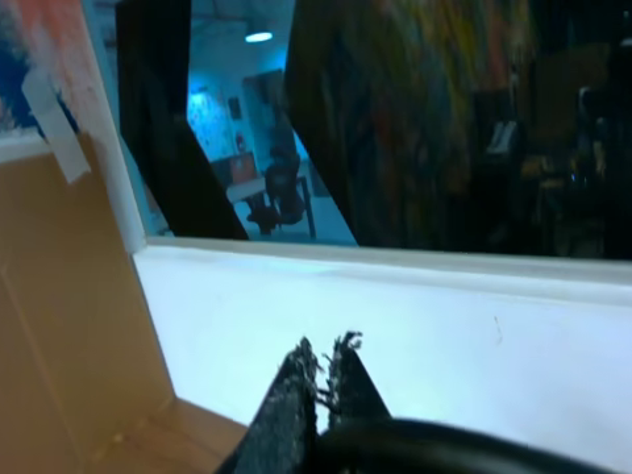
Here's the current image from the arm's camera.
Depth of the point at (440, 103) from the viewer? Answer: 49.8 centimeters
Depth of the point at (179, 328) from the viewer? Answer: 88.6 centimeters
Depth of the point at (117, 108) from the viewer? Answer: 84.4 centimeters
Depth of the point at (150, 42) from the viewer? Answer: 73.6 centimeters
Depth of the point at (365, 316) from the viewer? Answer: 59.5 centimeters
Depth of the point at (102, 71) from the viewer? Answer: 82.2 centimeters
